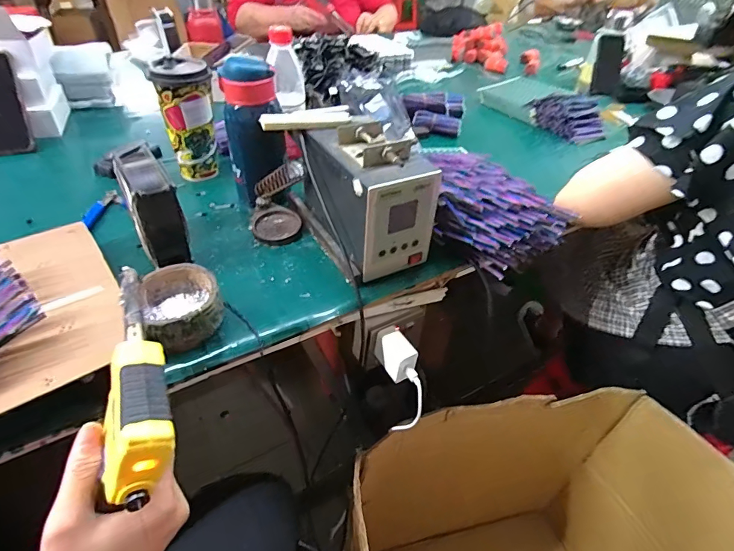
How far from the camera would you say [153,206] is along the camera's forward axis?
0.521 metres

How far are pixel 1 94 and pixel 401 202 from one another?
0.725m

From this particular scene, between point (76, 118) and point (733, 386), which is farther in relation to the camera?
point (76, 118)

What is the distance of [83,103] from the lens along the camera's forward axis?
84.9cm

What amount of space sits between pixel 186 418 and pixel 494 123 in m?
1.074

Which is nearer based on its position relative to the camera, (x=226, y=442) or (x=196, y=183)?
(x=196, y=183)

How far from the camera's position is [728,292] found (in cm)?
53.2

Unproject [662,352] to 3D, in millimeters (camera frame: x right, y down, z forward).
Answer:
(435, 113, 620)

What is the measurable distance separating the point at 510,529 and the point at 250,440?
63.9cm

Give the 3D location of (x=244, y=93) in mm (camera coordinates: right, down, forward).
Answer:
(-161, -238, 539)

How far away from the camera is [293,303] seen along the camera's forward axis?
49.0 cm

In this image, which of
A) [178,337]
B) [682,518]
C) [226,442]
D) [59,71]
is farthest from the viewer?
[226,442]

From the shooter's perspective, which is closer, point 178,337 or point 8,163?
point 178,337

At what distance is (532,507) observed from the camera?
35.16 inches

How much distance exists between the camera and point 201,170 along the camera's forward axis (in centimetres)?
66.8

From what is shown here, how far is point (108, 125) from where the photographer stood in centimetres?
86.4

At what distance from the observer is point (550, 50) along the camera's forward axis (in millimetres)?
1469

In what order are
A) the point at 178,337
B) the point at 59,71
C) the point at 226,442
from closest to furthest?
the point at 178,337
the point at 59,71
the point at 226,442

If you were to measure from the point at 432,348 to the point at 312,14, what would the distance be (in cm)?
124.4

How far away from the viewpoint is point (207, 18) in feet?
3.556

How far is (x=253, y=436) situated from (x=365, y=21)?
1.373 meters

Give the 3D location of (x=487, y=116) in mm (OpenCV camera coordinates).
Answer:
(298, -395, 1025)

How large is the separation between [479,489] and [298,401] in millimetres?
487
